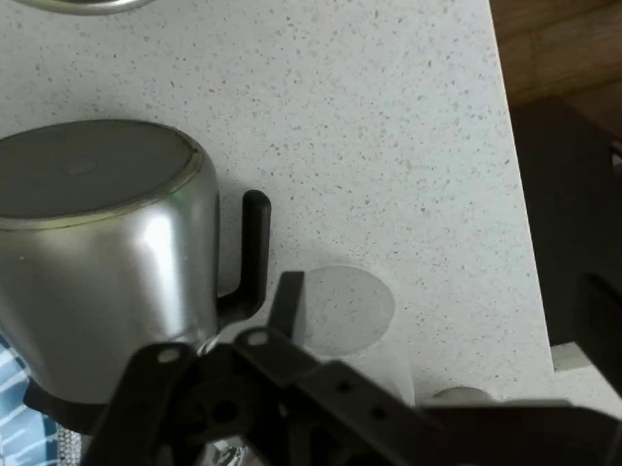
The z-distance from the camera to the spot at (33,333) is 29 centimeters.
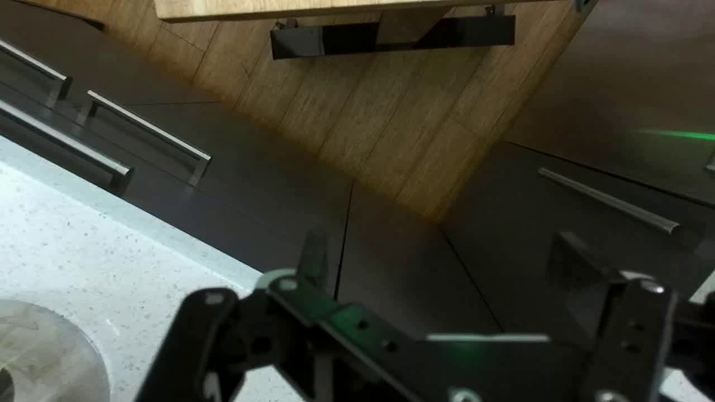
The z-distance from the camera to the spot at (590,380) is 7 centimeters.
